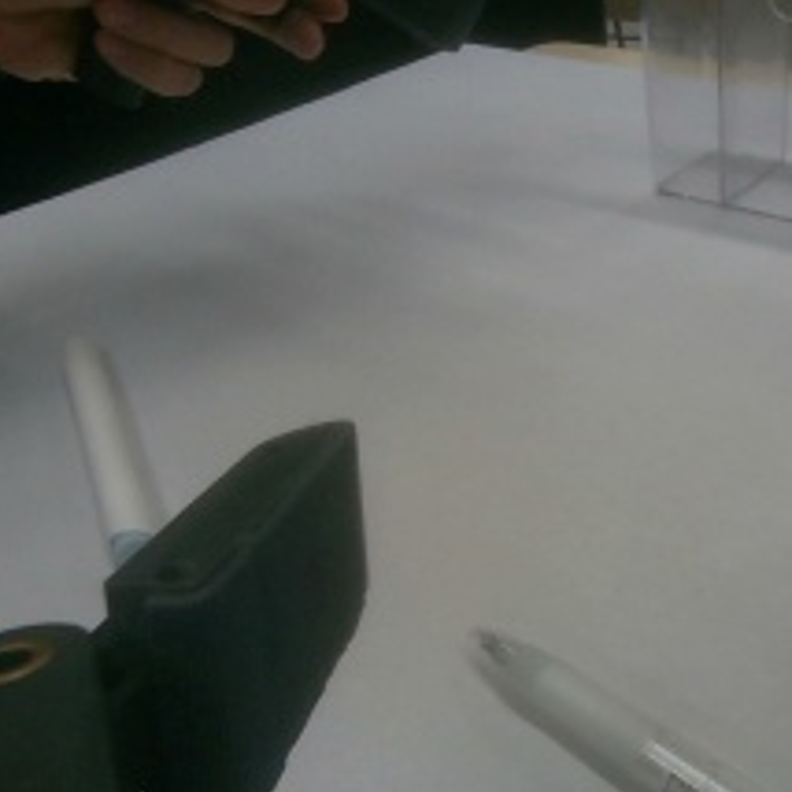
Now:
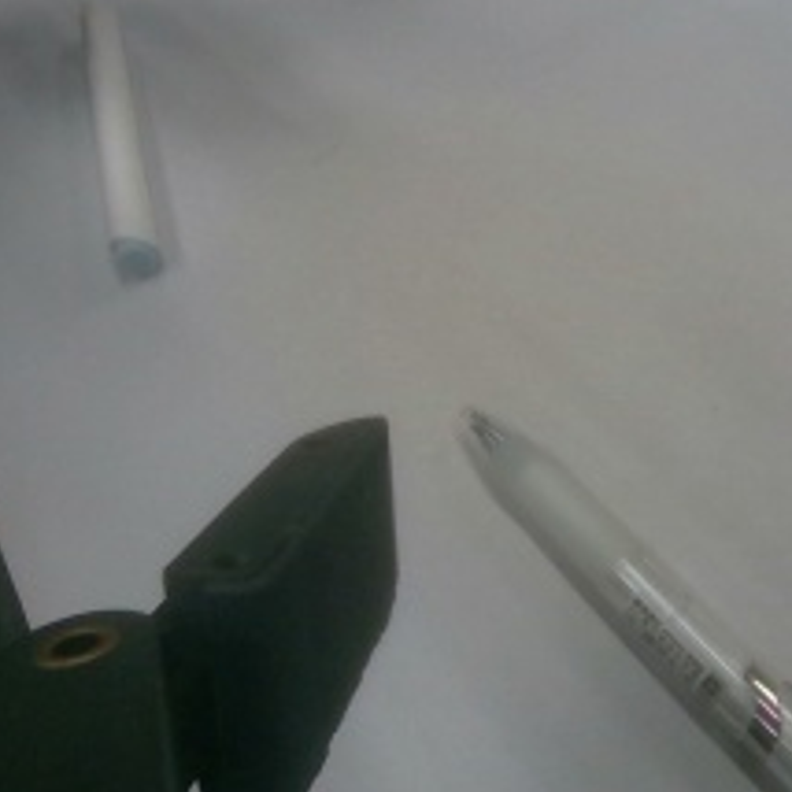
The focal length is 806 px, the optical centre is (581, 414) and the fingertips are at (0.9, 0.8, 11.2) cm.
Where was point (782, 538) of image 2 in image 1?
[789, 693]
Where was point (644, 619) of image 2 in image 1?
out of view
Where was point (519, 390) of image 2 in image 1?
[519, 605]
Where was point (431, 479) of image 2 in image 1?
[449, 703]
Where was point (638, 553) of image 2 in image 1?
[661, 734]
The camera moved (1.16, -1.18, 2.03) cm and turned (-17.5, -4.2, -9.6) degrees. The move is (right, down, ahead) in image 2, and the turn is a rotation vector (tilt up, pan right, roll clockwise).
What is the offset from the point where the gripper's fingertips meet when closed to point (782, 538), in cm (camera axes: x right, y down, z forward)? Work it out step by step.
In image 1: (789, 693)
Lens distortion: small
Without the rotation = (789, 693) rotated by (17.5, 4.2, 9.6) degrees = (811, 474)
Parallax in y = 474 - 538 = -64 px
Pixels from centre = 474 - 414 = 60 px
Depth = (focal length * move down - pixels from centre * move ahead) / parallax = (806 * (-1.18) - 60 * 2.03) / (-64) = (-951.08 - 121.8) / (-64) = -1072.88 / (-64) = 16.8 cm
Right of the camera = (x - centre x) * depth / focal length = (782 - 581) * 16.8 / 806 = 4.2 cm
Down from the camera = (y - centre y) * depth / focal length = (538 - 414) * 16.8 / 806 = 2.6 cm
From the fingertips = (right, down, depth) - fingertips = (4.2, 2.6, 16.8) - (0.9, 0.8, 11.2) = (3.3, 1.8, 5.6) cm
Is that point where the fingertips would close? no
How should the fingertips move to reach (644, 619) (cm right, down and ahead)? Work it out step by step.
In image 1: out of view, so can't triangulate
Estimated depth: about 16.2 cm
Right of the camera = (x - centre x) * depth / focal length = (644 - 581) * 16.2 / 806 = 1.3 cm
Down from the camera = (y - centre y) * depth / focal length = (619 - 414) * 16.2 / 806 = 4.1 cm
From the fingertips = (right, down, depth) - fingertips = (1.3, 4.1, 16.2) - (0.9, 0.8, 11.2) = (0.4, 3.3, 5.0) cm
Is that point where the fingertips would close? no
